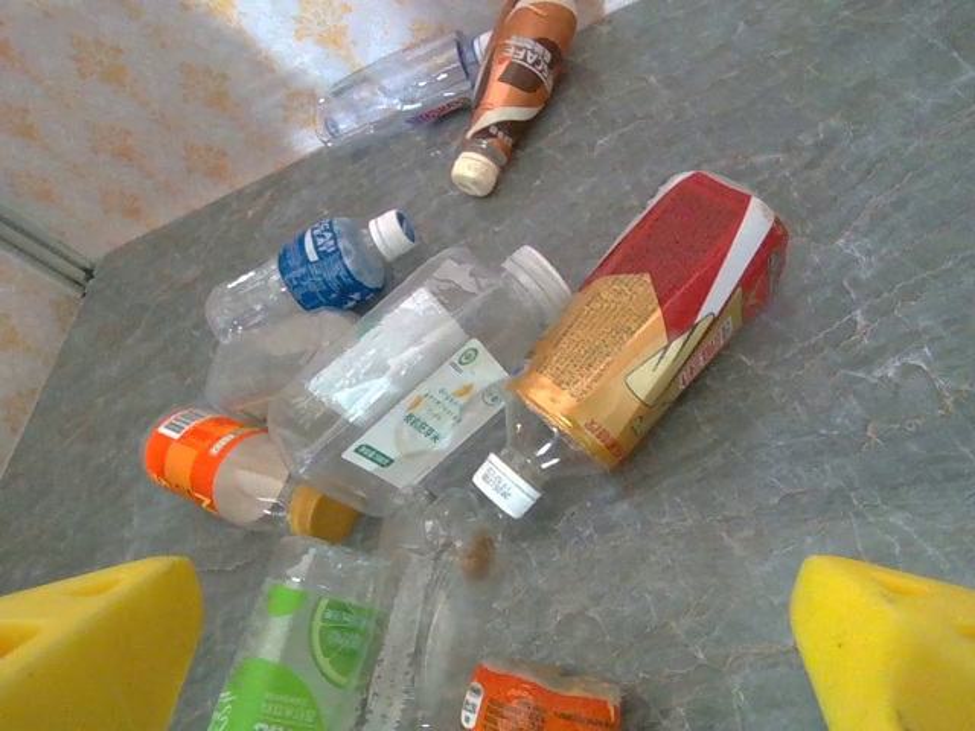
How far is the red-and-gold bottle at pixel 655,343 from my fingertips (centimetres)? ~18.4 centimetres
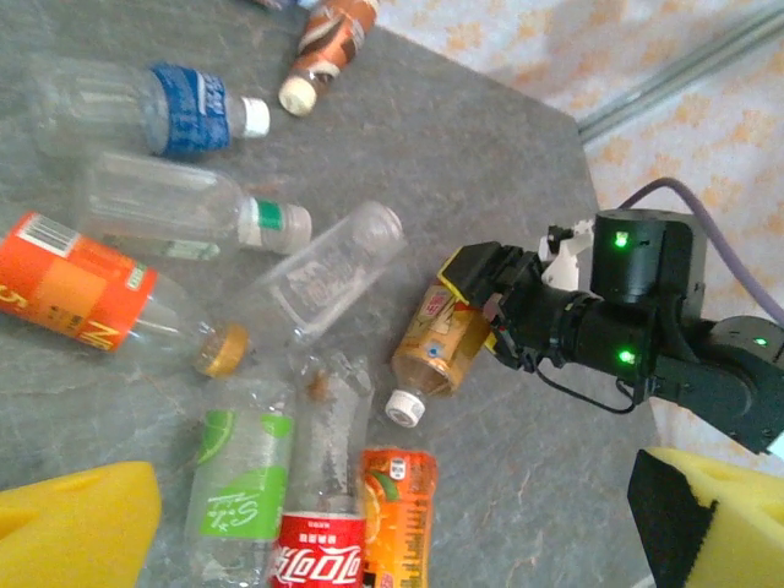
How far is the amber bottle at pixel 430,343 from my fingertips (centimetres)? ~32.5 centimetres
